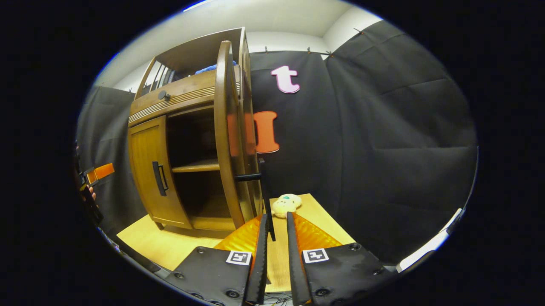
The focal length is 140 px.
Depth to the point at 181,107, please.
It's 36.5 cm away.
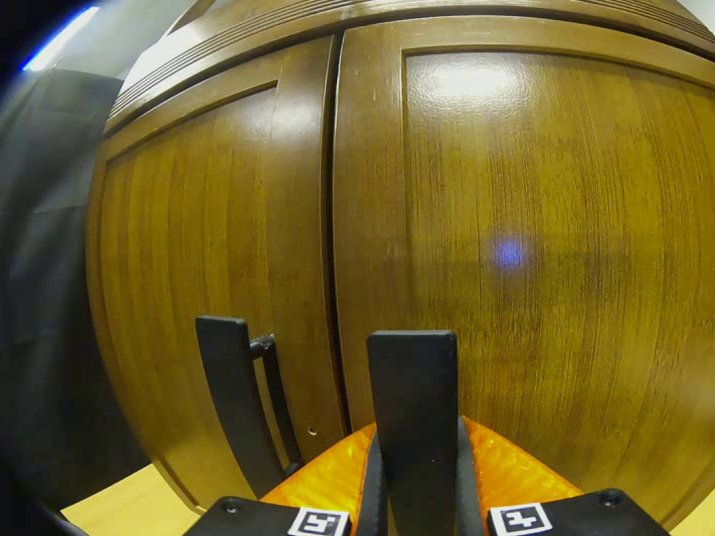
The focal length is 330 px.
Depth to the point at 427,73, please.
It's 12.6 cm away.
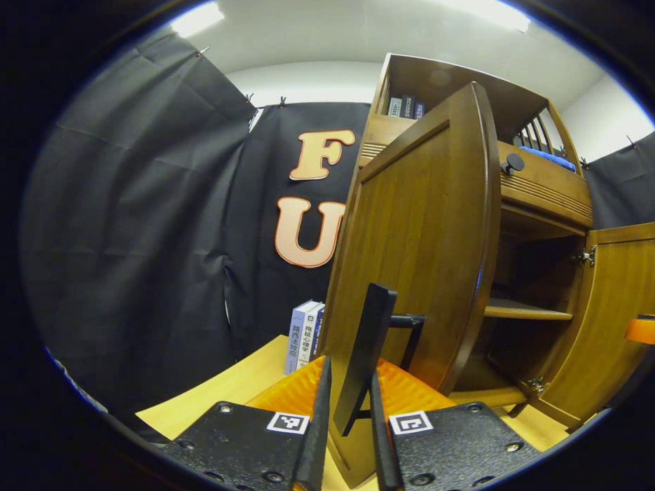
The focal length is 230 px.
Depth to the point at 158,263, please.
It's 62.3 cm away.
